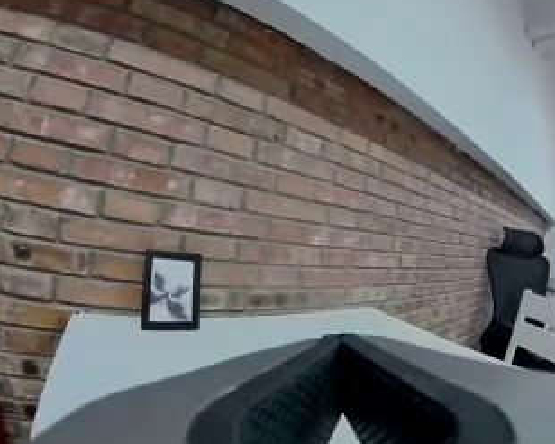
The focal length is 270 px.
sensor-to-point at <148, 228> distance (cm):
53.8
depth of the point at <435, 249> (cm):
100.8
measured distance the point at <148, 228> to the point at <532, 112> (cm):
231.5
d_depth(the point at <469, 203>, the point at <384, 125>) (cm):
32.9
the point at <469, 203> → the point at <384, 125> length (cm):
72.2
